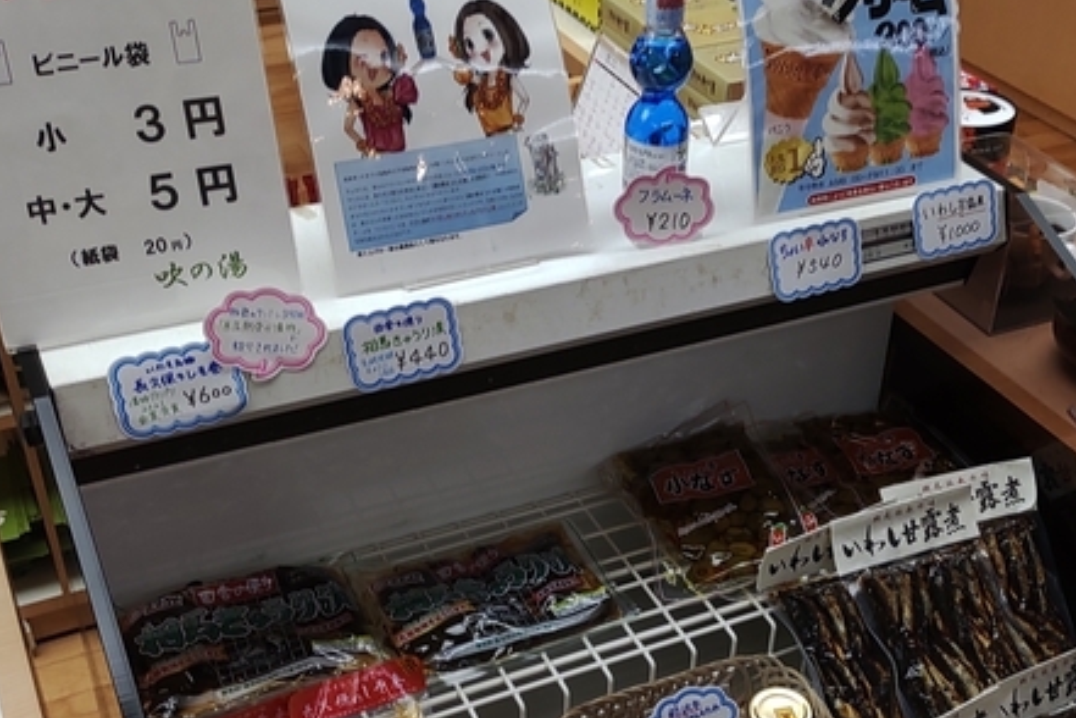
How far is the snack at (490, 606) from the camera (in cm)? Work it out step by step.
Endpoints: (382, 629), (597, 571)
Actual span ~ 19.7 cm
Apparent span = sqrt((597 - 382)**2 + (629 - 571)**2) = 223 px
Focal length ~ 1520 px
Depth = focal length * actual span / apparent span = 1520 * 19.7 / 223 = 134.3 cm
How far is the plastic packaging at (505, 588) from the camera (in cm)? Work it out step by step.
Endpoints: (382, 631), (598, 575)
Actual span ~ 19.8 cm
Apparent span = sqrt((598 - 382)**2 + (631 - 575)**2) = 223 px
Depth = focal length * actual span / apparent span = 1520 * 19.8 / 223 = 135.0 cm
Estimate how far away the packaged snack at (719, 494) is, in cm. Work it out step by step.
Endpoints: (666, 436), (753, 577)
Actual span ~ 15.6 cm
Apparent span = sqrt((753 - 666)**2 + (577 - 436)**2) = 166 px
Depth = focal length * actual span / apparent span = 1520 * 15.6 / 166 = 142.8 cm
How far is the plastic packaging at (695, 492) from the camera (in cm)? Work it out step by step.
Endpoints: (663, 436), (752, 579)
Actual span ~ 15.9 cm
Apparent span = sqrt((752 - 663)**2 + (579 - 436)**2) = 168 px
Depth = focal length * actual span / apparent span = 1520 * 15.9 / 168 = 143.9 cm
